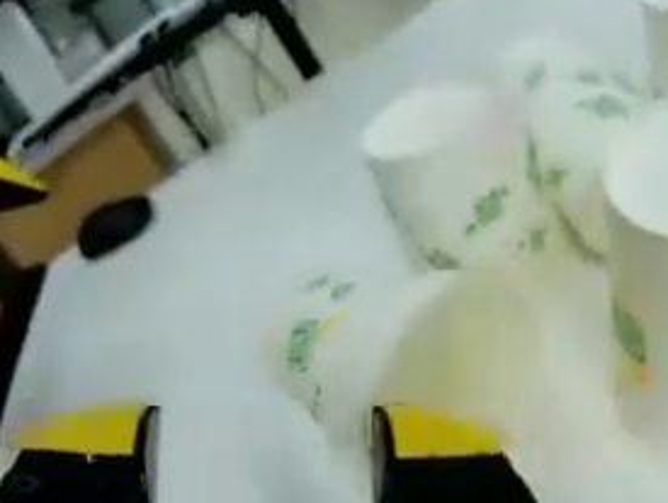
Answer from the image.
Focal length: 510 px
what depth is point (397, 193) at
It's roughly 17.0 centimetres from the lens.

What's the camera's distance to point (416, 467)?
Around 8.9 centimetres.

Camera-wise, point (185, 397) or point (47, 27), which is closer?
Point (185, 397) is in front.

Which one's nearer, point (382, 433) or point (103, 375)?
Going with point (382, 433).

